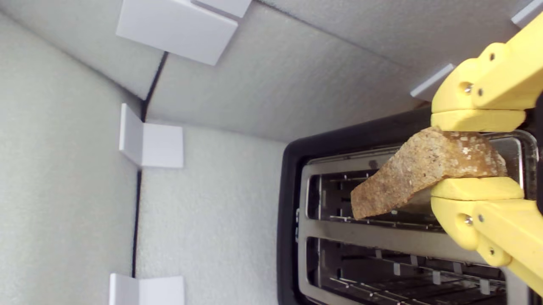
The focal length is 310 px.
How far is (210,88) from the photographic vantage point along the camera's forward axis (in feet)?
1.495
